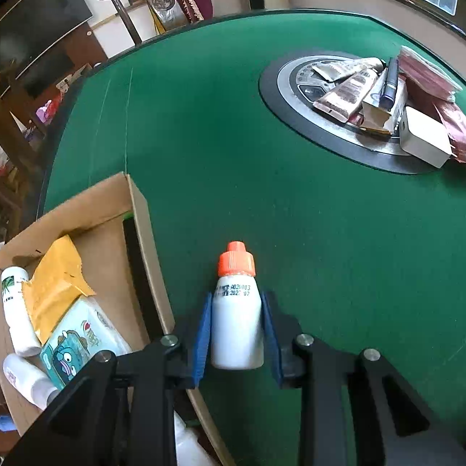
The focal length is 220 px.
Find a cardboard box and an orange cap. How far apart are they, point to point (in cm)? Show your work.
Cardboard box: at (92, 217), depth ~ 14.6 cm
Orange cap: at (236, 259), depth ~ 12.2 cm
Difference across the image ~ 11.6 cm
Depth difference = 14.6 - 12.2 = 2.4 cm
Distance = sqrt(difference across the image**2 + depth difference**2) = sqrt(11.6**2 + 2.4**2) = 11.8 cm
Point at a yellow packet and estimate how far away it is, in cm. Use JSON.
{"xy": [57, 282], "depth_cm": 11.9}
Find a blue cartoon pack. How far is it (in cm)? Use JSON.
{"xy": [84, 333], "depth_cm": 11.5}
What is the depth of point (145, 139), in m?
0.196
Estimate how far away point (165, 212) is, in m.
0.162
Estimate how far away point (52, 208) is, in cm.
19.4
